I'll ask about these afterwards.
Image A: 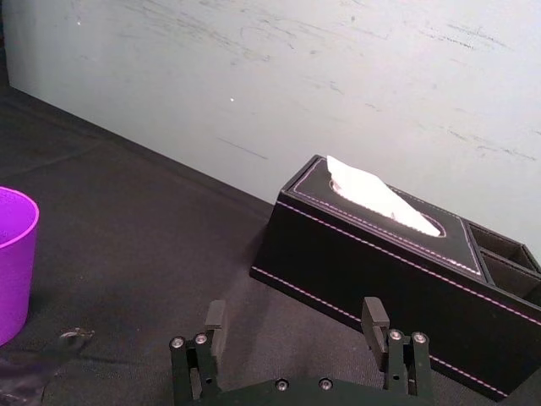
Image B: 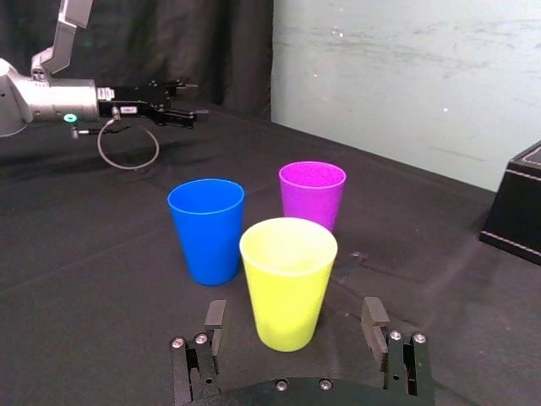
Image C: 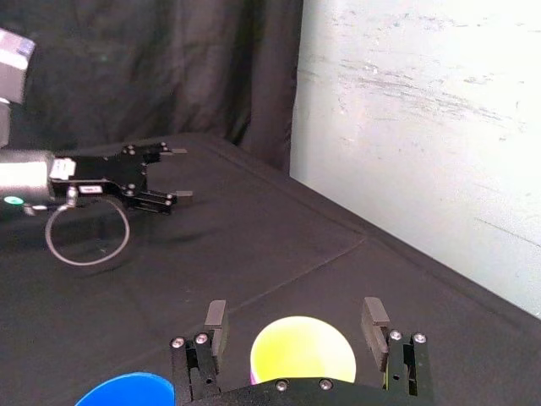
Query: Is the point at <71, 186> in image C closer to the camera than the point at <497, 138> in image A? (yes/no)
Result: Yes.
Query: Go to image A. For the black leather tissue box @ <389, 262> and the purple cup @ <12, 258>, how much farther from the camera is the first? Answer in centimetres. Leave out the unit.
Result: 9.4
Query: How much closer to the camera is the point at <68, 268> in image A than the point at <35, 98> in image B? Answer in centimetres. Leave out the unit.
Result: 15.3
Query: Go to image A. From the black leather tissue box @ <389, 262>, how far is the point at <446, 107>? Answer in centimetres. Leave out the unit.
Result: 42.3
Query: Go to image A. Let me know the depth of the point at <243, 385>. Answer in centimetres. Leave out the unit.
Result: 22.2
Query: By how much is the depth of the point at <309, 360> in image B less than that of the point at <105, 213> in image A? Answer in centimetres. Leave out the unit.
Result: 9.1
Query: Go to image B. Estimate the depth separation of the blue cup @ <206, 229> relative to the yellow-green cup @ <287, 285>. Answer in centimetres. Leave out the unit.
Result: 6.6
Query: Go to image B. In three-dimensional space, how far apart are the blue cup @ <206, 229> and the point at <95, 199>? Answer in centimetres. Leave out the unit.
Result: 25.9
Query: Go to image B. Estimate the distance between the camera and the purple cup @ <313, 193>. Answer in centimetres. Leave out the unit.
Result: 29.6
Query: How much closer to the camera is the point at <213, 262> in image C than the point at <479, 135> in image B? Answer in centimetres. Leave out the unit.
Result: 27.7
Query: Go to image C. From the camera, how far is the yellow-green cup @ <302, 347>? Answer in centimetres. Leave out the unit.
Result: 22.5
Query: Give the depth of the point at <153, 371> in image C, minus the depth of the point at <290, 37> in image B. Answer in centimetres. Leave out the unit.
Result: -72.2
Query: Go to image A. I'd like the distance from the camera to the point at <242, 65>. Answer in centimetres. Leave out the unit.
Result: 65.1
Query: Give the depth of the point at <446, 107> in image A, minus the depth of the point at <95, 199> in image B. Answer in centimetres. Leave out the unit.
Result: 12.3
